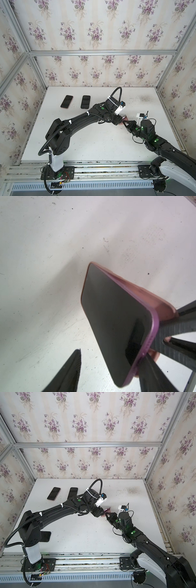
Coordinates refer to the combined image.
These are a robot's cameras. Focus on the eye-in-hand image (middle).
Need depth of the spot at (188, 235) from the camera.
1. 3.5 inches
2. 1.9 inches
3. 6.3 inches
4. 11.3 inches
4
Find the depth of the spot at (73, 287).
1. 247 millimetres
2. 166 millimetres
1
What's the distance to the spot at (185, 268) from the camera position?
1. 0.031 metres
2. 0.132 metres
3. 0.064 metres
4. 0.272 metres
4
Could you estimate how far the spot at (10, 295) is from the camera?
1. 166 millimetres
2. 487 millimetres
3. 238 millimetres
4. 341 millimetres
3
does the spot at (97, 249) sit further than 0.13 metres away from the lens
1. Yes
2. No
1
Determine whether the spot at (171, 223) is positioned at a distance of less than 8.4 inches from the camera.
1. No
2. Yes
1
